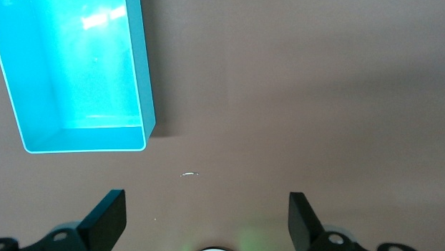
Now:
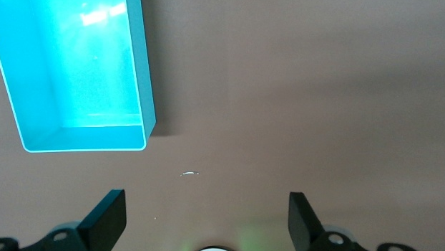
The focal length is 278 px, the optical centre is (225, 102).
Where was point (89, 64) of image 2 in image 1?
[90, 65]
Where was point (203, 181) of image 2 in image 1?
[203, 182]
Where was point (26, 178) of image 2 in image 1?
[27, 180]
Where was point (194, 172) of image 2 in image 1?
[193, 173]
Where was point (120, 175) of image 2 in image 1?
[120, 176]
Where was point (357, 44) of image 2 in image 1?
[354, 44]
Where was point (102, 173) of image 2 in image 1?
[103, 174]
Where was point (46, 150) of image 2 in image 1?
[46, 151]
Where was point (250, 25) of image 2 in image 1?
[248, 26]
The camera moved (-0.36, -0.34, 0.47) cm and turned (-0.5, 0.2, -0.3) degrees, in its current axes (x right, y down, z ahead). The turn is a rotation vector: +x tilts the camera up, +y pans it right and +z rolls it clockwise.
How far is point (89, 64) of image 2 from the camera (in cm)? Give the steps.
In image 1: (90, 65)
Lens distortion: small
With the camera's turn undone = (90, 65) rotated by (0.5, -0.2, 0.3) degrees = (89, 62)
Disparity in y = 62 - 64 = -2 px, too small to triangulate
Depth by eye ~ 57.5 cm
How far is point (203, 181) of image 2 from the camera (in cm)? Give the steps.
In image 1: (203, 182)
Lens distortion: small
With the camera's turn undone = (203, 182) rotated by (0.5, -0.2, 0.3) degrees = (202, 179)
Disparity in y = 179 - 181 = -2 px, too small to triangulate
Depth by eye ~ 64.3 cm
